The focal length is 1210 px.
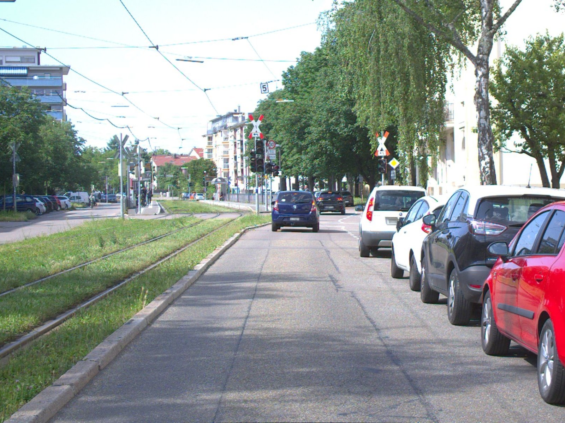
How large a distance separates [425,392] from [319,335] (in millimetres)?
3372

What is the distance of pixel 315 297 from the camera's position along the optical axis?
1701 centimetres

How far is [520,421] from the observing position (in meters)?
8.02

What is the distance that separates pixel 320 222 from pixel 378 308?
27.9m

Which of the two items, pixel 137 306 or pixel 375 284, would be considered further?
pixel 375 284

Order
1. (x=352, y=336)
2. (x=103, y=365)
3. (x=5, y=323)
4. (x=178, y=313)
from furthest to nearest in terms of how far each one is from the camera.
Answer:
(x=178, y=313) → (x=5, y=323) → (x=352, y=336) → (x=103, y=365)

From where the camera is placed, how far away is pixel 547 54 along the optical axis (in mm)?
41125

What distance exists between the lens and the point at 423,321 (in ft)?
46.2

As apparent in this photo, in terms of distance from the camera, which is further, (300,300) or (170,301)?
(300,300)

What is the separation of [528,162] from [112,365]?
135 feet

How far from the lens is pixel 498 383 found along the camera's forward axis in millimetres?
9562

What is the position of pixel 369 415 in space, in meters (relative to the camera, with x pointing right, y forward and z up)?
(0.59, 8.20, -1.38)

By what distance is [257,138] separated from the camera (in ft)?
200

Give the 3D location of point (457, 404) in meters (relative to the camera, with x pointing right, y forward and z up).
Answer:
(1.26, 8.70, -1.38)

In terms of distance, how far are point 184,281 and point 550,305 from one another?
10.4 metres

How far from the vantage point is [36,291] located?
1748cm

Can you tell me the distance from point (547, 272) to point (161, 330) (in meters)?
5.01

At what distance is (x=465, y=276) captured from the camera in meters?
13.3

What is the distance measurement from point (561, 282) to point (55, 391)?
3.76 metres

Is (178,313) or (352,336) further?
(178,313)

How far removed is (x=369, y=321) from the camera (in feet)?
46.1

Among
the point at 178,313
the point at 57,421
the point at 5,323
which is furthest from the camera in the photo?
the point at 178,313

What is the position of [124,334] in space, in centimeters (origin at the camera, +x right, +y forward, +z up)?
(-157, 1207, -122)
